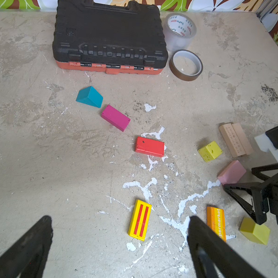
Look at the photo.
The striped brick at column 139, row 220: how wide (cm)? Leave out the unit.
3.1
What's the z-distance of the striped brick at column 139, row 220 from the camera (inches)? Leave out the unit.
10.9
